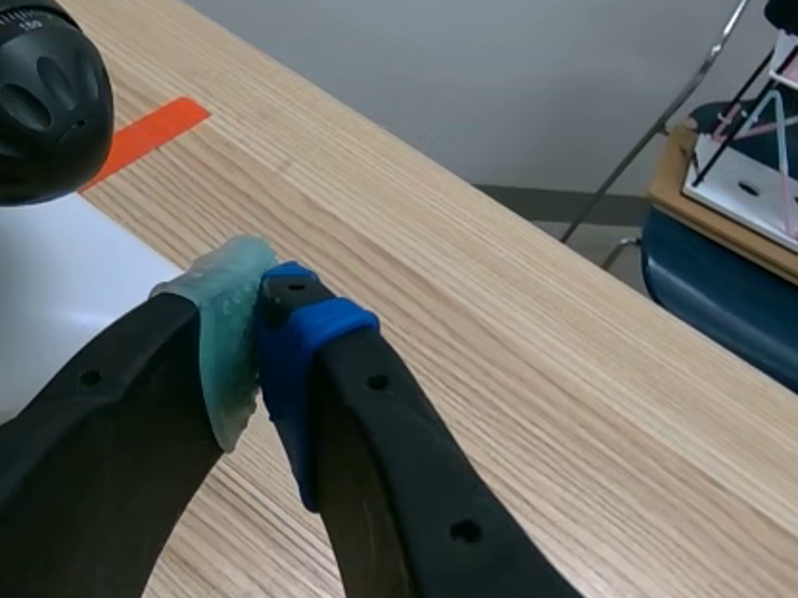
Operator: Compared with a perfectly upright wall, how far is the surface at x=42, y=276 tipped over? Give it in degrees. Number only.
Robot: 76
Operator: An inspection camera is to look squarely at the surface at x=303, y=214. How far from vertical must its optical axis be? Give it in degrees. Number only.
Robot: 0
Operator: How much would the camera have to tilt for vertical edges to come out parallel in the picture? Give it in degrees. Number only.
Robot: 47
